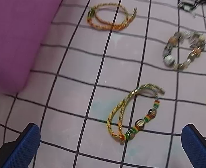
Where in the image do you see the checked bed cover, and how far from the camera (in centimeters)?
(65, 113), 18.9 centimeters

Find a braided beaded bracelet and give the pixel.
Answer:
(134,113)

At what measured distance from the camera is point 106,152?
17.2 cm

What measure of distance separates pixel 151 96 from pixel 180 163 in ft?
0.268

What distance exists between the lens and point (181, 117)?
0.586 ft

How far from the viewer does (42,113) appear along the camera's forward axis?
0.190m

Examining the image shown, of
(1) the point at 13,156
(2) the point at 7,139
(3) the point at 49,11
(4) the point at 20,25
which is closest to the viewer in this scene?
(1) the point at 13,156

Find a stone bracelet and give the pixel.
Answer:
[184, 51]

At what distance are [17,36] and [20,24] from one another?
0.013 m

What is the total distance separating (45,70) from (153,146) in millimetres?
152

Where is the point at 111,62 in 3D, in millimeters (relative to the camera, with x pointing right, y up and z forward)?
(10, 26, 210)

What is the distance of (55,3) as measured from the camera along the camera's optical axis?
0.235 meters

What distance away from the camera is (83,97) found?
195 mm

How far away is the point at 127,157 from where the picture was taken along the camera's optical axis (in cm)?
16.8

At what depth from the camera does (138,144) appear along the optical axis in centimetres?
17.2

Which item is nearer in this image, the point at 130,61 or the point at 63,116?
the point at 63,116

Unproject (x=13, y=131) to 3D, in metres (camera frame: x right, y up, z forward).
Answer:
(-0.106, -0.057, 0.185)

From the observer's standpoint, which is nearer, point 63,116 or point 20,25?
point 20,25

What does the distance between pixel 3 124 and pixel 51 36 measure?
0.132m

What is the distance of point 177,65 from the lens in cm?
20.4
